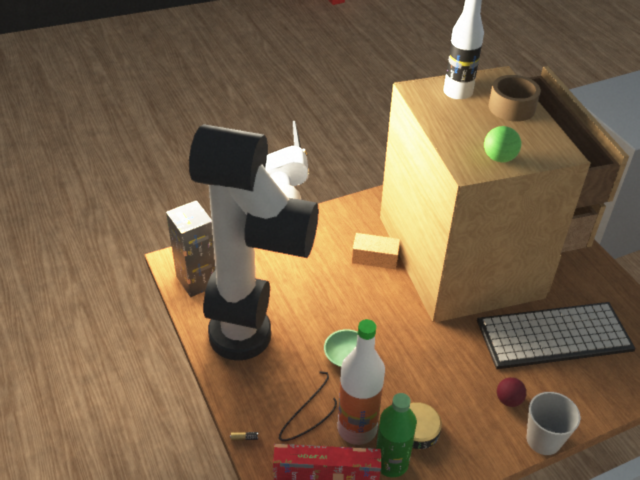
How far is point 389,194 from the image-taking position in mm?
1826

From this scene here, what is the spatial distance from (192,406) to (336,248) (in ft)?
3.37

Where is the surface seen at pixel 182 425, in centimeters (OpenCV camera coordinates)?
(-44.3, 59.7, 255.1)

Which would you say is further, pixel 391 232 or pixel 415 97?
pixel 391 232

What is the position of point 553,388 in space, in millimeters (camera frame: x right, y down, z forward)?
(466, 296, 1581)

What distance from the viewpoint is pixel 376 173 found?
3.48m

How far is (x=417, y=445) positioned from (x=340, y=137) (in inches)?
92.94

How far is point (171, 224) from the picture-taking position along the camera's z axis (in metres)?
1.64

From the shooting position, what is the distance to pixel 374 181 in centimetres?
344.2

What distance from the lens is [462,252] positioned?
1.56 m

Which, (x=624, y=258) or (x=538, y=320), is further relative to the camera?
(x=624, y=258)

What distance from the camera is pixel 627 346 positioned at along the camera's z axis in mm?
1643

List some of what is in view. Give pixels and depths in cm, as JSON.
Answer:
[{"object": "box", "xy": [325, 463], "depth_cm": 135.0}, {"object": "ball", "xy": [502, 144], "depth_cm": 143.5}]

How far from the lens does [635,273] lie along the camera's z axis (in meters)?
3.08

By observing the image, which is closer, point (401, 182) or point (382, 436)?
point (382, 436)

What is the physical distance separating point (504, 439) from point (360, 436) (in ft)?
0.91

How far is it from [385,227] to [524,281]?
0.37 meters

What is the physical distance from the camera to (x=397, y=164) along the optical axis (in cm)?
173.3
